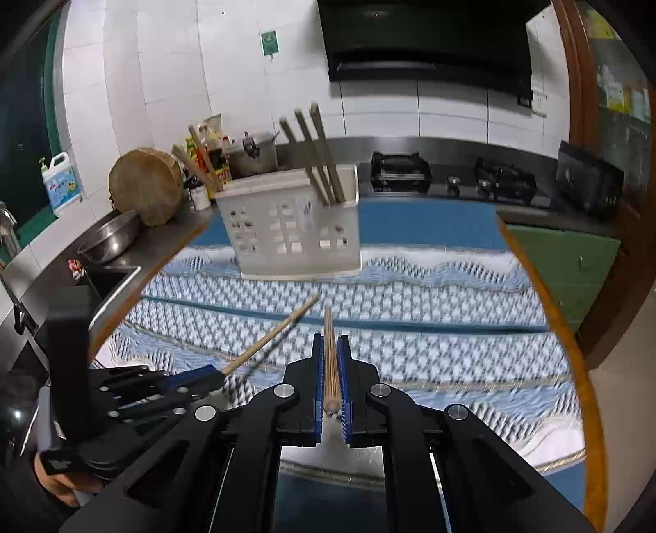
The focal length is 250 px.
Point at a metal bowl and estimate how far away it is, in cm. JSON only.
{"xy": [111, 238], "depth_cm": 57.5}
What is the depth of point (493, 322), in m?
0.25
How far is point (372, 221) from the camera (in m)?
0.47
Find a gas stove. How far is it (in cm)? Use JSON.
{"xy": [451, 181], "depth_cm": 66.0}
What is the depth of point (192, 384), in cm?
17.5
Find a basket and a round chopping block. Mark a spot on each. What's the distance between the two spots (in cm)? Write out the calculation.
Basket: pixel (291, 230), depth ≈ 32.3 cm
Round chopping block: pixel (144, 185), depth ≈ 65.9 cm
Offset in the image plane ≈ 64.0 cm
Depth offset = 65.9 − 32.3 = 33.6 cm
Straight-line distance = √(offset in the image plane² + depth offset²) = √(64.0² + 33.6²) = 72.3 cm
